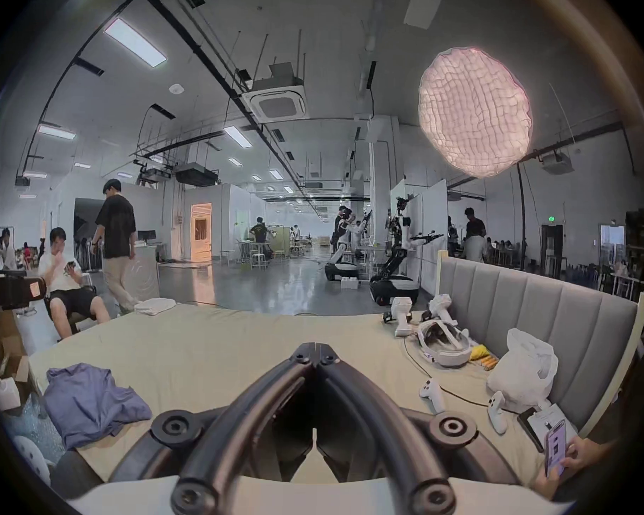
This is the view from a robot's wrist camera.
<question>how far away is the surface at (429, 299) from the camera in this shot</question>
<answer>277.9 cm.</answer>
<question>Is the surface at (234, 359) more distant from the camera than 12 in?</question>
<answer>Yes.</answer>
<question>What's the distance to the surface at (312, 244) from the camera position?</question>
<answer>721.2 cm.</answer>
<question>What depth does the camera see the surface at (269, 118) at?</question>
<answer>311.8 cm.</answer>
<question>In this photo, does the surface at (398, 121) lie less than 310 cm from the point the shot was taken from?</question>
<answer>No.</answer>
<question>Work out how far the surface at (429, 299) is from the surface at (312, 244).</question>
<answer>499.2 cm.</answer>
